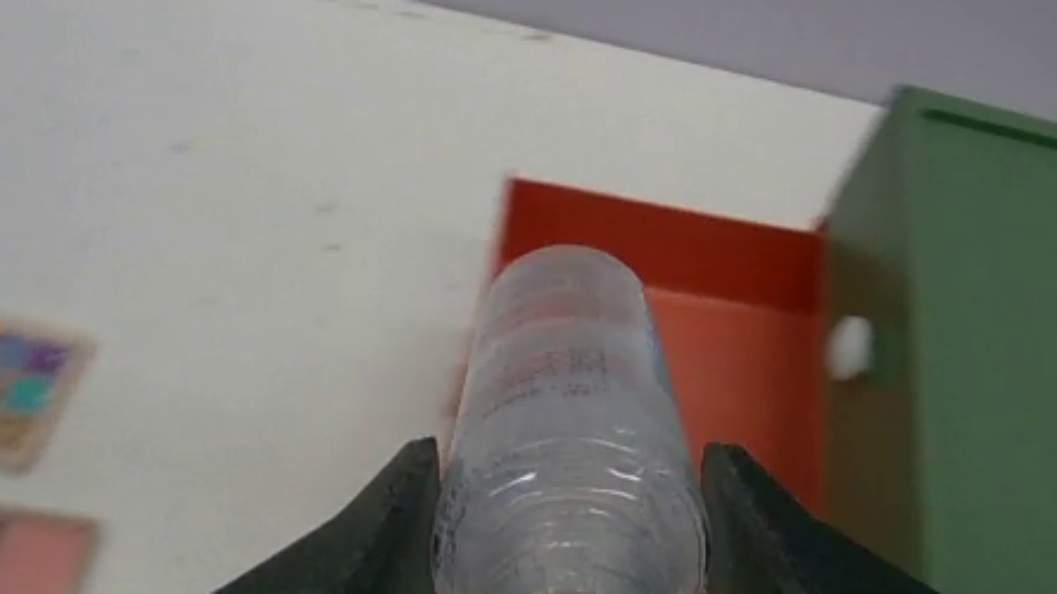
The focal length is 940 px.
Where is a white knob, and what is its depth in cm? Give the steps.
Pixel: (849, 345)
Endpoints: (850, 317), (850, 378)
Span in the image = 378 - 317 = 61 px
Actual span ≈ 2.1 cm
Depth = focal length * actual span / span in the image = 940 * 2.1 / 61 = 32.4 cm
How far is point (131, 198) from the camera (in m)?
0.502
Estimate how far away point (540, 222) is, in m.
0.416
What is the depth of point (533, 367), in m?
0.153
